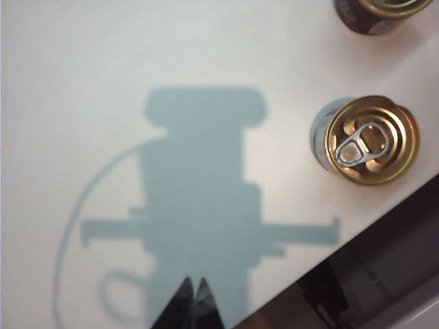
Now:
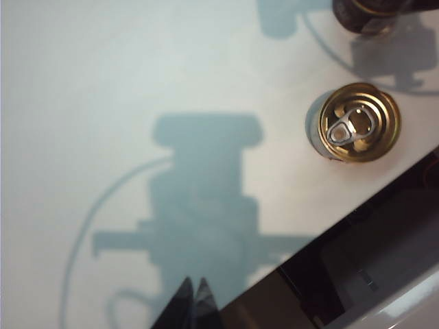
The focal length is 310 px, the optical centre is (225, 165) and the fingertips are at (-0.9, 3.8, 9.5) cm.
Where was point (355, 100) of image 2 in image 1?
[368, 114]
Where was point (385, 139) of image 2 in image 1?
[401, 159]
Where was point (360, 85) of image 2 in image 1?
[373, 98]
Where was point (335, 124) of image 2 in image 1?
[344, 142]
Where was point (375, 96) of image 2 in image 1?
[390, 111]
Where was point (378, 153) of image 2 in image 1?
[391, 176]
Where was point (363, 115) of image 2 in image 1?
[376, 131]
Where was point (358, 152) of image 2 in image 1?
[370, 173]
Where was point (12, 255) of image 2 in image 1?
out of view
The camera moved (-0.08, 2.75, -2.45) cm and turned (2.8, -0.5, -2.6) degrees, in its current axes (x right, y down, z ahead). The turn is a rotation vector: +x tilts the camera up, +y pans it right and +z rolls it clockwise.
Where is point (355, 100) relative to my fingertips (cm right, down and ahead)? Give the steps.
Match in image 1: (368, 114)
Lens distortion: small
Without the rotation = (368, 114) rotated by (-2.8, 0.5, 2.6) degrees = (372, 136)
Parallax in y = 136 - 100 = 36 px
Pixels from centre = 136 - 165 = -29 px
Depth = (focal length * move down - pixels from centre * move ahead) / parallax = (310 * 2.75 - (-29) * (-2.45)) / 36 = (852.5 - 71.05) / 36 = 781.45 / 36 = 21.7 cm
Right of the camera = (x - centre x) * depth / focal length = (355 - 225) * 21.7 / 310 = 9.1 cm
Down from the camera = (y - centre y) * depth / focal length = (100 - 165) * 21.7 / 310 = -4.5 cm
Offset = (right, down, depth) - fingertips = (9.1, -4.5, 21.7) - (-0.9, 3.8, 9.5) = (10.0, -8.3, 12.2) cm
Between the fingers? no
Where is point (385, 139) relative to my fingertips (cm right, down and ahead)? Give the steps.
Match in image 1: (401, 159)
Lens distortion: small
Without the rotation = (401, 159) rotated by (-2.8, 0.5, 2.6) degrees = (404, 182)
Parallax in y = 182 - 139 = 43 px
Pixels from centre = 182 - 165 = 17 px
Depth = (focal length * move down - pixels from centre * move ahead) / parallax = (310 * 2.75 - 17 * (-2.45)) / 43 = (852.5 - (-41.65)) / 43 = 894.15 / 43 = 20.8 cm
Right of the camera = (x - centre x) * depth / focal length = (385 - 225) * 20.8 / 310 = 10.7 cm
Down from the camera = (y - centre y) * depth / focal length = (139 - 165) * 20.8 / 310 = -1.7 cm
Offset = (right, down, depth) - fingertips = (10.7, -1.7, 20.8) - (-0.9, 3.8, 9.5) = (11.6, -5.5, 11.3) cm
Between the fingers? no
